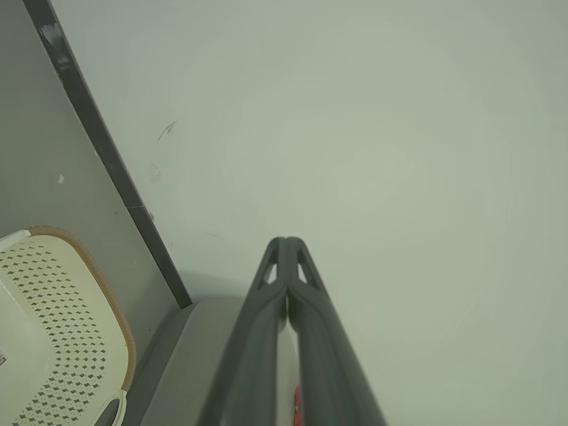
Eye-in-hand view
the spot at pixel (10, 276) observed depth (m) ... 0.41
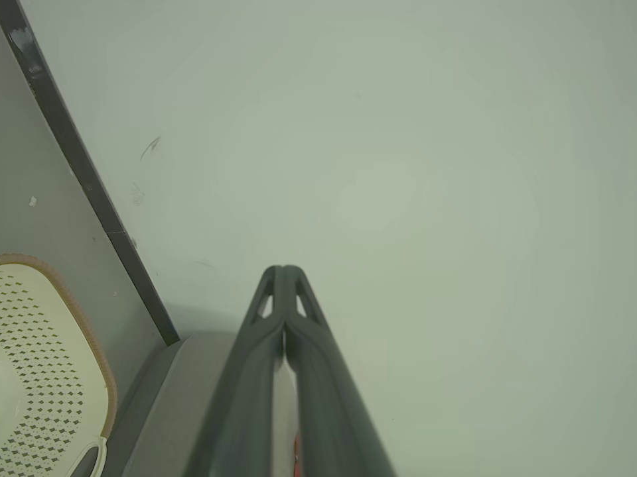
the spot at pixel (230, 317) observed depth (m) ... 0.75
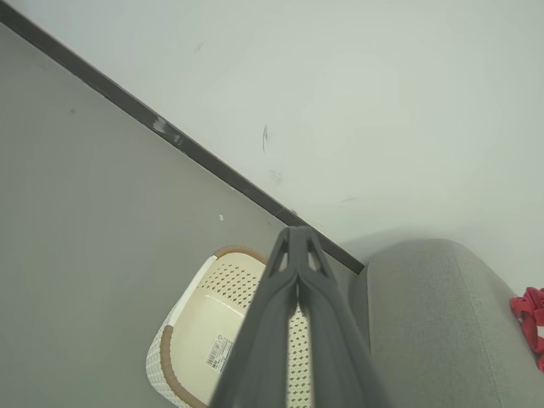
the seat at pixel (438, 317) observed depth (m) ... 0.50
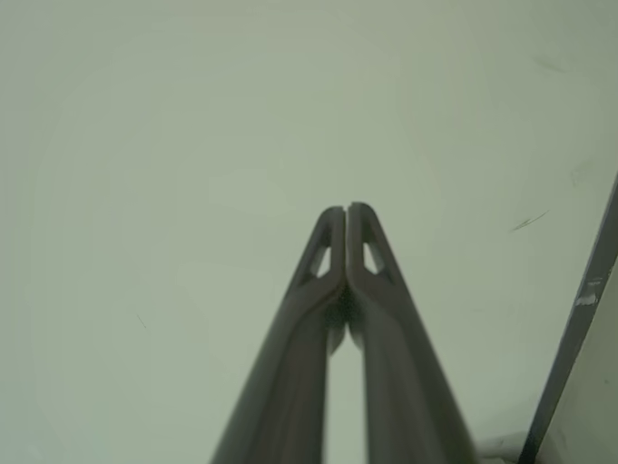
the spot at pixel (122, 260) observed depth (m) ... 0.67
